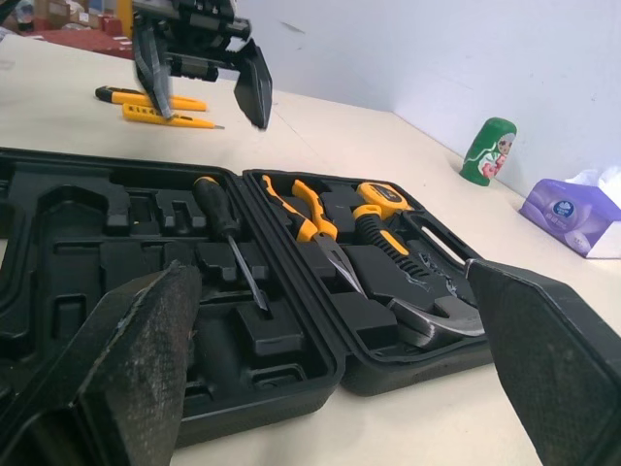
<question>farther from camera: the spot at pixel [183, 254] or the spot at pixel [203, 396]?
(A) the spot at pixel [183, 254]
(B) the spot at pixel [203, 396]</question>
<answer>(A) the spot at pixel [183, 254]</answer>
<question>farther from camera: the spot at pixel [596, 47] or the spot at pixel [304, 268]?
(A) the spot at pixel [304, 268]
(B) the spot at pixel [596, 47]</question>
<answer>(B) the spot at pixel [596, 47]</answer>
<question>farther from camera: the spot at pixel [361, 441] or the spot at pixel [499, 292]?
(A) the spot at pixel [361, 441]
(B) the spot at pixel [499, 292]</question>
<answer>(A) the spot at pixel [361, 441]</answer>
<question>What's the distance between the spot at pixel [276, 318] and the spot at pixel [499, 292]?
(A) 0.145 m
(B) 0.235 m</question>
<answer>(A) 0.145 m</answer>
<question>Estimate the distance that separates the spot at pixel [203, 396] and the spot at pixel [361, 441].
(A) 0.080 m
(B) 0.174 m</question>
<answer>(A) 0.080 m</answer>
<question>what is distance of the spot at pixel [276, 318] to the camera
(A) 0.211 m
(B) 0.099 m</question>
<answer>(A) 0.211 m</answer>
